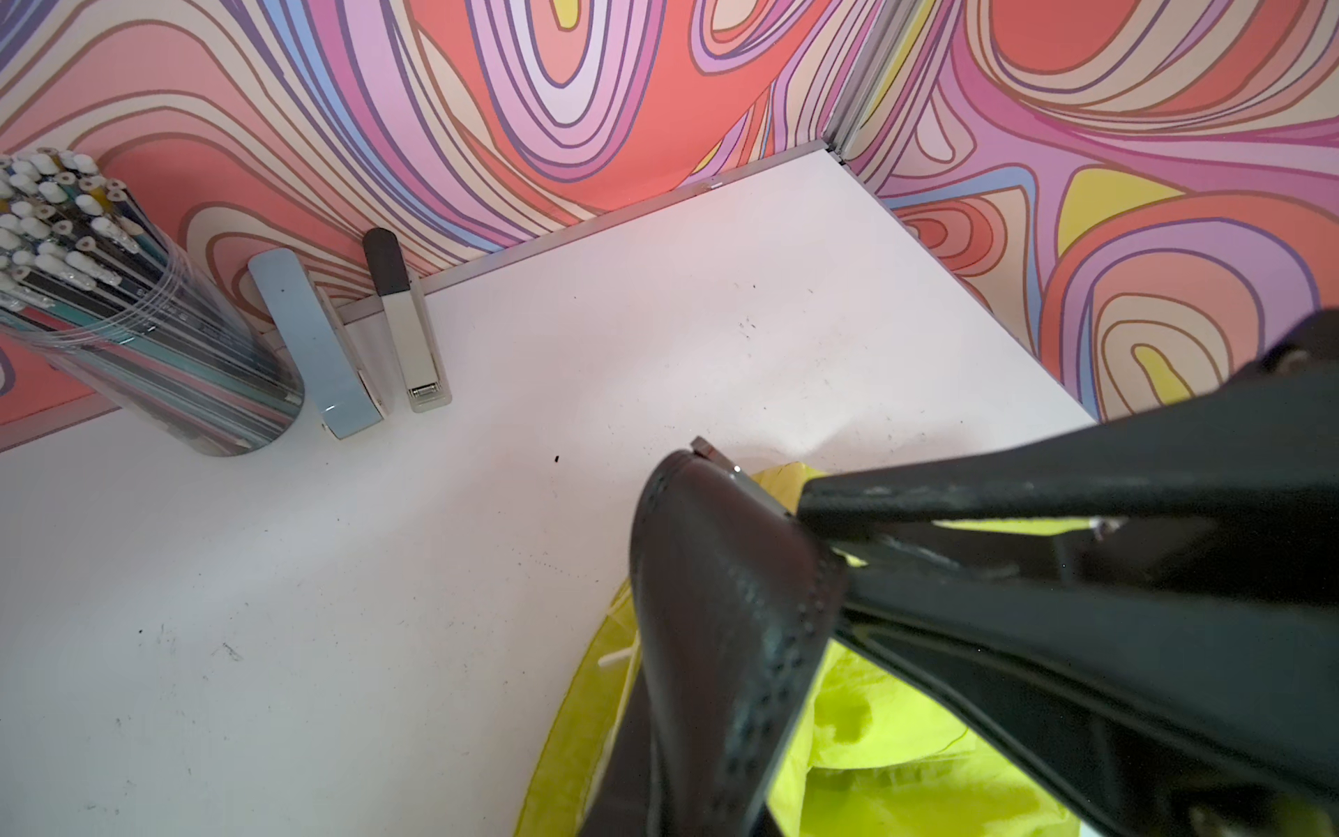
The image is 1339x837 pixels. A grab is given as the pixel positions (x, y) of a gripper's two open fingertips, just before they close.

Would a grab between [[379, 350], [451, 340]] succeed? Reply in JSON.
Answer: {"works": true}

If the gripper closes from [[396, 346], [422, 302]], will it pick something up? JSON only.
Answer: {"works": false, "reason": "too_narrow"}

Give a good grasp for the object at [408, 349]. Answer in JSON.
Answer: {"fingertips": [[379, 330], [439, 317]]}

